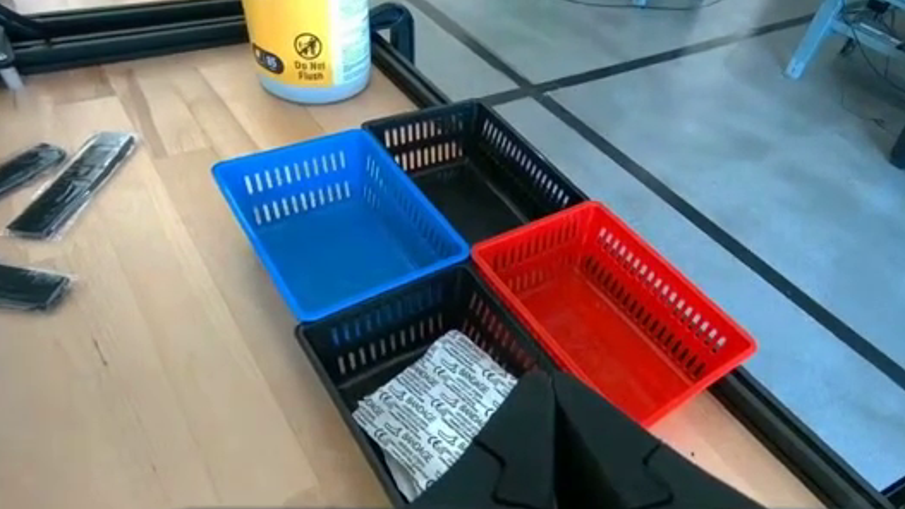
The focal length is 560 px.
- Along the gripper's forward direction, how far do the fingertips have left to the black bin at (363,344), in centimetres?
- 21.0cm
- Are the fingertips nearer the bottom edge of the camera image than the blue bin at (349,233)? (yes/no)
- yes
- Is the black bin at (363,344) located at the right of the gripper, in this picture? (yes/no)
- no
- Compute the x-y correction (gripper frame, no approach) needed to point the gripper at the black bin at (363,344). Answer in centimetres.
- 9.3cm left and 8.7cm down
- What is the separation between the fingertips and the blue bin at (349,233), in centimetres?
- 34.3cm
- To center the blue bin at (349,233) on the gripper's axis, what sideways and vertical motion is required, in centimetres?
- 12.4cm left and 4.4cm down
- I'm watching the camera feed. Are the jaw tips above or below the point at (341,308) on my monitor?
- below
